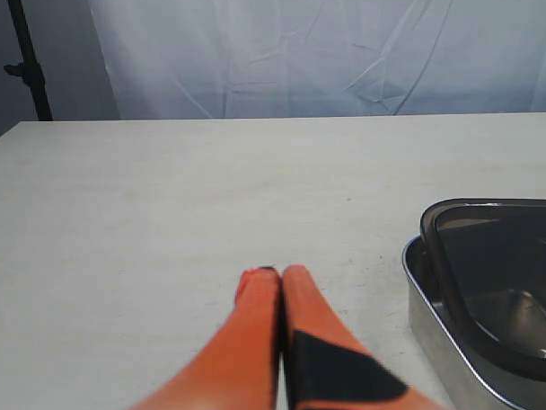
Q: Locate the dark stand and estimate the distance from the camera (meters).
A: [25, 67], 0.712 meters
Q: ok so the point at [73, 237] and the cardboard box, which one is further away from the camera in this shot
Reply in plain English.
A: I can't answer that: there isn't a cardboard box in the photo.
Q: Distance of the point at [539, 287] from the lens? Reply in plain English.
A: From the viewpoint of this photo, the point at [539, 287] is 0.347 meters away.
